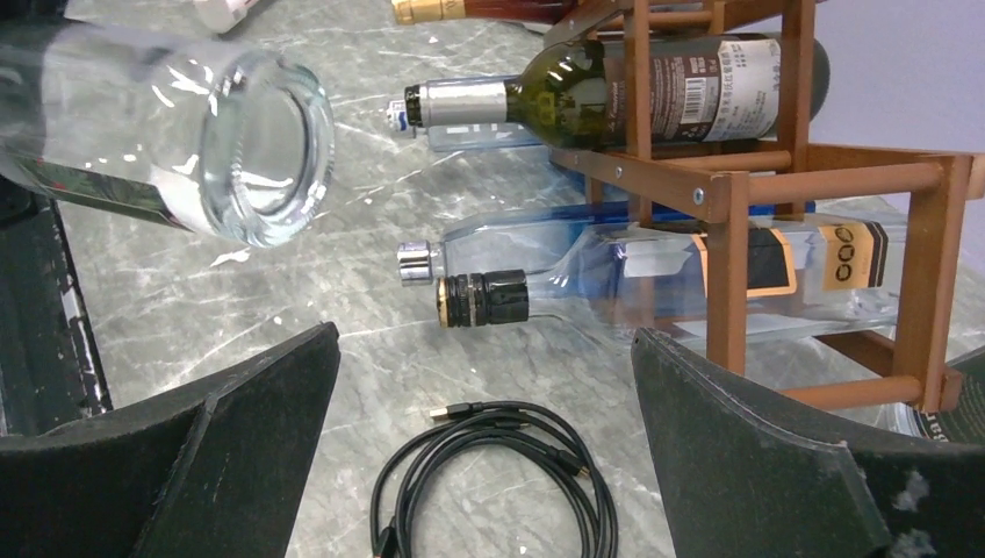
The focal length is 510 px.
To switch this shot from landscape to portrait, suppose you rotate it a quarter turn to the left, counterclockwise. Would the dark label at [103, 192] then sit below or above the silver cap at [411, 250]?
Below.
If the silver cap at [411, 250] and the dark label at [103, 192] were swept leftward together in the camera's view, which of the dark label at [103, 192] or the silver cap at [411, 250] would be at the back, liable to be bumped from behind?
The silver cap.
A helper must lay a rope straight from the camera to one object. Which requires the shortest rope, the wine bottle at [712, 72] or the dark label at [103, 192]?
The dark label.
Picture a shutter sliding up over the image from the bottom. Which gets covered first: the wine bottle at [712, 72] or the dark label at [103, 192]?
The dark label.
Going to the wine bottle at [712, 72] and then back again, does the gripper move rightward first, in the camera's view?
Yes.
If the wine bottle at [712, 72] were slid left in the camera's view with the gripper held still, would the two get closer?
Yes.
